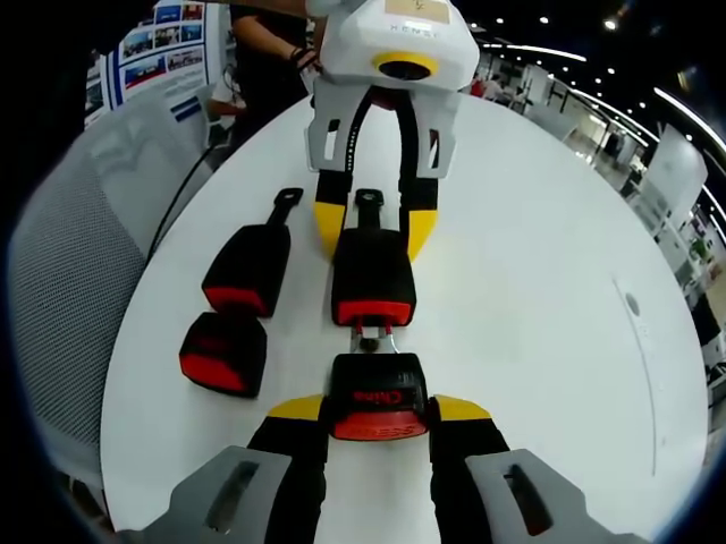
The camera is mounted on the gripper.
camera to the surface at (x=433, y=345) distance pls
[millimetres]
Roughly 155 mm from the viewpoint.
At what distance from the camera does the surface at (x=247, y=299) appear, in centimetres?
Roughly 13.8 cm from the viewpoint.
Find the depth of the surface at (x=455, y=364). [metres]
The camera is 0.148 m from the surface at (x=455, y=364).
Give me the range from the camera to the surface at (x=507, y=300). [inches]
It's 7.1 in away.
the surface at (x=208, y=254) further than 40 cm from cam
No.
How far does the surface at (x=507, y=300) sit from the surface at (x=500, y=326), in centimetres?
I'd say 2.9 cm.
